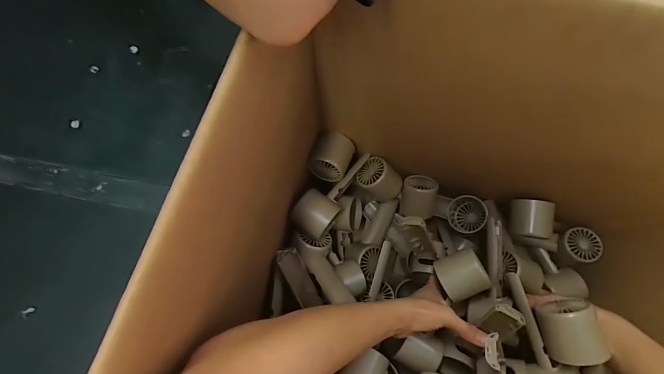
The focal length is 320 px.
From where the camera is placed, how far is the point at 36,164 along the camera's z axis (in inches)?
12.09

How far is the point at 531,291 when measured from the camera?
1.442 ft

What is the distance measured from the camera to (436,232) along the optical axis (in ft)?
1.67

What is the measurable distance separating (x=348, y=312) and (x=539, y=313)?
22.8 cm

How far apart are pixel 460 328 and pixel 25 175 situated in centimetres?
47.6

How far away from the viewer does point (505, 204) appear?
52.1 centimetres

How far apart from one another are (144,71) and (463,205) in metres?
0.48

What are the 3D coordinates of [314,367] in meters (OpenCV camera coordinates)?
(-0.013, 0.141, 0.249)

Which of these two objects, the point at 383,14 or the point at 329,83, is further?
the point at 329,83

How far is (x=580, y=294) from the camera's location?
1.622 ft

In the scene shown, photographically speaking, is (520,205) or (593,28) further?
(520,205)

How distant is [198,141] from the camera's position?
17.0cm

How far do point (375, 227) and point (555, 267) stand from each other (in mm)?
296

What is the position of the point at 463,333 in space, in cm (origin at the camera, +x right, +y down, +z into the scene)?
(15.6, 17.4, 37.9)

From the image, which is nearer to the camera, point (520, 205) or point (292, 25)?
point (292, 25)

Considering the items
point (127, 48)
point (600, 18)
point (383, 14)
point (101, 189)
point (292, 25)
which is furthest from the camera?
point (127, 48)

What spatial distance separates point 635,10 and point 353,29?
6.87 inches

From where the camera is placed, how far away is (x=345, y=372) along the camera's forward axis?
0.38m

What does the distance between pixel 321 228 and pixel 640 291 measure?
1.301 ft

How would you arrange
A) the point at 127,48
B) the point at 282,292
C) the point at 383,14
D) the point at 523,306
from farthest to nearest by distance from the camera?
the point at 282,292, the point at 523,306, the point at 127,48, the point at 383,14

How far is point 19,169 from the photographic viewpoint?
0.946 ft

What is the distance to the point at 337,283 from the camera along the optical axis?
42.3cm

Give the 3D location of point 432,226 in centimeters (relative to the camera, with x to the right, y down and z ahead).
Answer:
(16.2, 6.3, 51.7)
